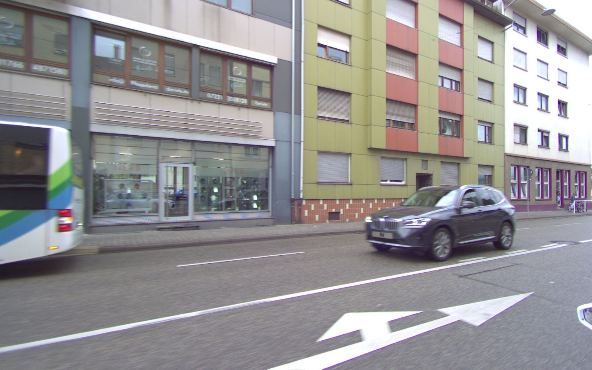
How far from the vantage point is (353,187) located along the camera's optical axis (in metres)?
15.8

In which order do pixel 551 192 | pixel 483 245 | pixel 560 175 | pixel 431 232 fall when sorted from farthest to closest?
pixel 560 175 > pixel 551 192 > pixel 483 245 > pixel 431 232

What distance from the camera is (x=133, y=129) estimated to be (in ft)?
35.3

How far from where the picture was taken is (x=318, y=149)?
1496 cm

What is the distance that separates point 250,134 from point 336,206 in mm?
5582

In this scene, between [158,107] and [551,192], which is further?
[551,192]

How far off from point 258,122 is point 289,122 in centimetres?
154

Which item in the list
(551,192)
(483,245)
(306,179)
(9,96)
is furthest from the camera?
(551,192)

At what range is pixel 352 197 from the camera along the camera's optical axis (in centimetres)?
1592

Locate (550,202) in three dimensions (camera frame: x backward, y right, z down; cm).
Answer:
(-2756, 2294, 135)

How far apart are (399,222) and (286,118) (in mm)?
8157

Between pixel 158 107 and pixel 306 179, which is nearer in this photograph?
pixel 158 107

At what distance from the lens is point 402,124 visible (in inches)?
706

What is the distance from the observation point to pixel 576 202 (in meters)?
30.5

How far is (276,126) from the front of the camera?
13561mm

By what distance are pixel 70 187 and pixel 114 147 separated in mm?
22028

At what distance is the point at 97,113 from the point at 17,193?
5743 mm

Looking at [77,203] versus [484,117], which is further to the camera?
[484,117]

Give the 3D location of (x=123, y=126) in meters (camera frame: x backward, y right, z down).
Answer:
(-10.62, -6.11, -2.04)

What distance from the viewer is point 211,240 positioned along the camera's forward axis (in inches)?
374

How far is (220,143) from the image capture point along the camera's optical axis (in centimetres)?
1363

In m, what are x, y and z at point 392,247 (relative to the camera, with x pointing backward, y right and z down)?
(-7.86, 2.44, 1.50)

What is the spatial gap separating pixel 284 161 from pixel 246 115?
2562 millimetres
